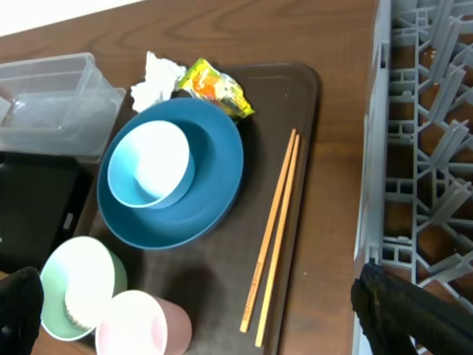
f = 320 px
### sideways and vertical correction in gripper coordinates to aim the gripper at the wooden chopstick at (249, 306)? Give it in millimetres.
Right by 58 millimetres; down by 191 millimetres.

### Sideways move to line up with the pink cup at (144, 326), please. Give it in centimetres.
Left by 4.7 centimetres.

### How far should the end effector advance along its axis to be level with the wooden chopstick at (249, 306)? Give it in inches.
About 6.9 inches.

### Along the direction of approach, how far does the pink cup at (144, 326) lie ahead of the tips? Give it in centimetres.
About 14.1 centimetres.

